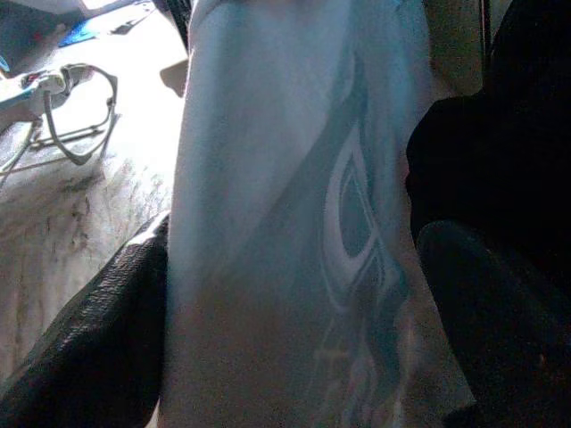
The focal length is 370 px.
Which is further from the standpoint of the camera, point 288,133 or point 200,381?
point 288,133

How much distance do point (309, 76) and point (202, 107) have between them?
0.057 m

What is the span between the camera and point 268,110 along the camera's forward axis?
0.314 feet

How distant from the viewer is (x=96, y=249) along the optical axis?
105.4 centimetres

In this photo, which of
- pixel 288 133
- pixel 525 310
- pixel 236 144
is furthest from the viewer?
pixel 288 133

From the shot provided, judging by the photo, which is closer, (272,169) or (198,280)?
(198,280)

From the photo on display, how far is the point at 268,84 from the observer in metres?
0.095

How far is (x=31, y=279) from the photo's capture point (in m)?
1.037

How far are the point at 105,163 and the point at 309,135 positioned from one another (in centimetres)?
137.4

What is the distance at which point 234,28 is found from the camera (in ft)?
0.270

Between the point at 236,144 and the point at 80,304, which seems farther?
the point at 236,144

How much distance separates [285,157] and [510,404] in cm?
7.6

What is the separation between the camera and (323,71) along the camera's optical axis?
0.442 feet

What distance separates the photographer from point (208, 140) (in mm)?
75

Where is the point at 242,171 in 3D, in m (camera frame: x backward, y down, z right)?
(-0.083, -0.010, -0.011)

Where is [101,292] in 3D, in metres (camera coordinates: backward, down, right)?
(-0.063, 0.014, -0.033)

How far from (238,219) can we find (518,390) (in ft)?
0.202

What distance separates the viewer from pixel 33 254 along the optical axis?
1099 millimetres

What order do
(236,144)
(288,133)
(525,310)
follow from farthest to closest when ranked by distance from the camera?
(288,133)
(236,144)
(525,310)

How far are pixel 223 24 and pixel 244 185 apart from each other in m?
0.037

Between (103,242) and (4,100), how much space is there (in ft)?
1.734

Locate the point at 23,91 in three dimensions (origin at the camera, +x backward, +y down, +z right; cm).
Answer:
(-112.1, -38.4, -82.8)

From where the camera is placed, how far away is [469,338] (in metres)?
0.077
